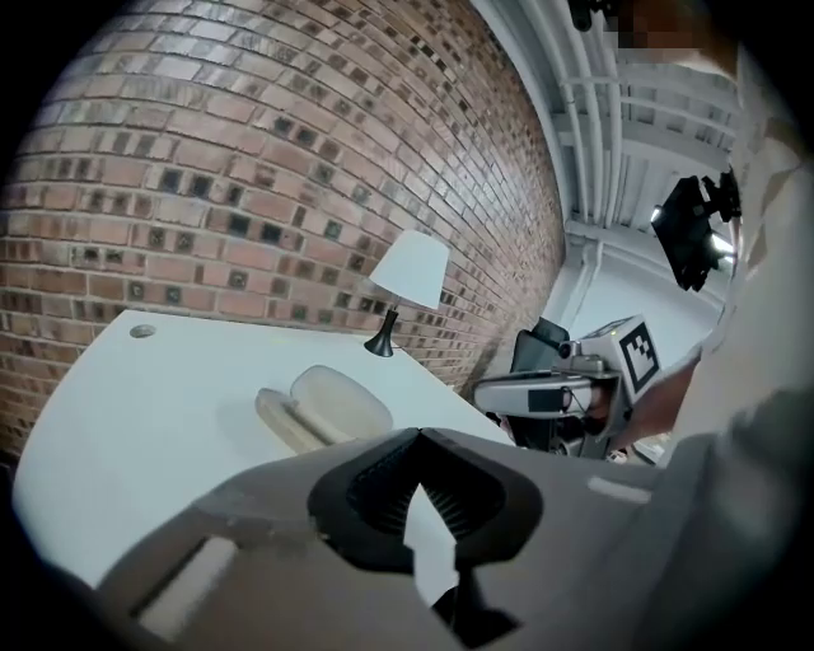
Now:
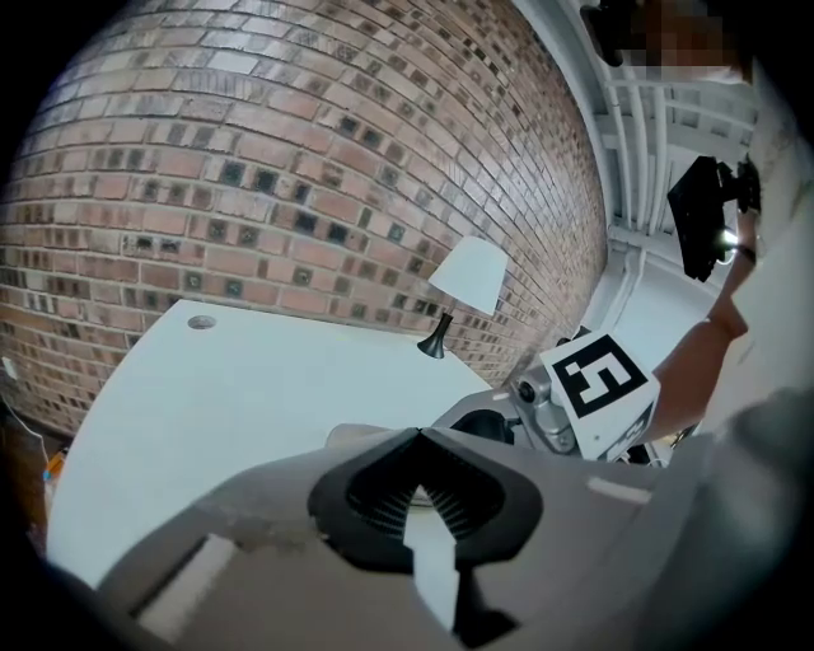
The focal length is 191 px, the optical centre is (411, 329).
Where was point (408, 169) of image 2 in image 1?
[344, 166]
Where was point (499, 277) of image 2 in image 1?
[441, 271]
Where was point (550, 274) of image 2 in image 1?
[505, 268]
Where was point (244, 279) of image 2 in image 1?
[183, 285]
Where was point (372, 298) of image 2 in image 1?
[312, 298]
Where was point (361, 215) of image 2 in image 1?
[295, 214]
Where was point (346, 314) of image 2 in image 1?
[286, 316]
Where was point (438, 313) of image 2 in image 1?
[385, 311]
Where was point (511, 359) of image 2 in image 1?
[473, 353]
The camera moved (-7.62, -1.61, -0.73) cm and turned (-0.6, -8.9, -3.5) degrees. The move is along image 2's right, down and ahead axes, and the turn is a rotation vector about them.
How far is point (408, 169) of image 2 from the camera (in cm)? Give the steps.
In image 1: (344, 166)
Lens distortion: too large to triangulate
Depth by eye ≈ 40.5 cm
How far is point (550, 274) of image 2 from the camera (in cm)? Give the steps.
In image 1: (505, 268)
Lens distortion: too large to triangulate
Depth by eye ≈ 102.8 cm
